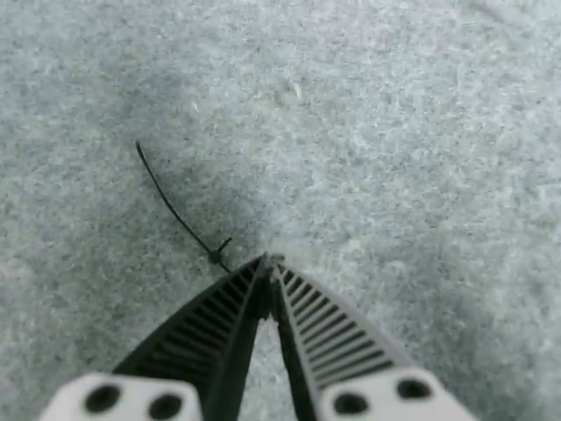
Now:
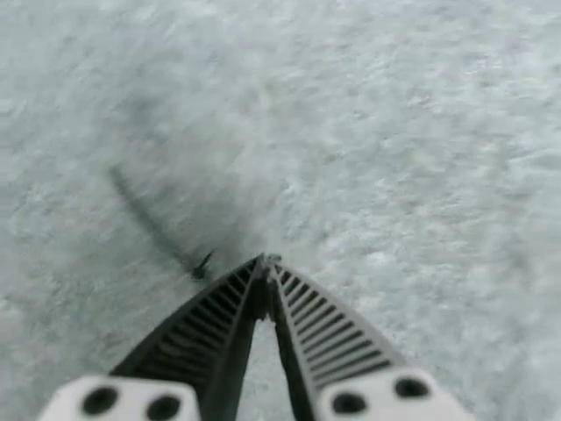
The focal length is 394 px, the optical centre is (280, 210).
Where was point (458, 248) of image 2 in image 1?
[475, 265]
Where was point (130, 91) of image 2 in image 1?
[162, 67]
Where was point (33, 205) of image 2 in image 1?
[53, 168]
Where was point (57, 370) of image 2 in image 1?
[59, 337]
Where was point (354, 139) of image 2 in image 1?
[383, 144]
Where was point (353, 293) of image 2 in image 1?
[368, 296]
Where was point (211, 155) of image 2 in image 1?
[239, 142]
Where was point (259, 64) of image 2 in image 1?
[296, 58]
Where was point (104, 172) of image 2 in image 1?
[128, 143]
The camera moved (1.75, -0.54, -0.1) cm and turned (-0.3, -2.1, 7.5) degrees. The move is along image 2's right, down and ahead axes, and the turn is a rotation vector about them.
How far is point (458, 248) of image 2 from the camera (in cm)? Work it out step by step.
Match in image 1: (475, 265)
Lens distortion: small
Corrected for the turn = (475, 265) rotated by (0.3, 2.1, -7.5) degrees = (499, 237)
Disparity in x = 499 - 458 = 41 px
Pixels from centre = 499 - 280 = 219 px
Depth = (focal length · move right - pixels from centre · move ahead) / disparity = (394 · 1.75 - 219 · (-0.1)) / 41 = (689.5 - (-21.9)) / 41 = 711.4 / 41 = 17.4 cm
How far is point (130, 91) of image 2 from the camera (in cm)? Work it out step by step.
Match in image 1: (162, 67)
Lens distortion: small
Corrected for the turn = (162, 67) rotated by (0.3, 2.1, -7.5) degrees = (160, 82)
Disparity in x = 160 - 130 = 30 px
Pixels from centre = 160 - 280 = -120 px
Depth = (focal length · move right - pixels from centre · move ahead) / disparity = (394 · 1.75 - (-120) · (-0.1)) / 30 = (689.5 - 12) / 30 = 677.5 / 30 = 22.6 cm
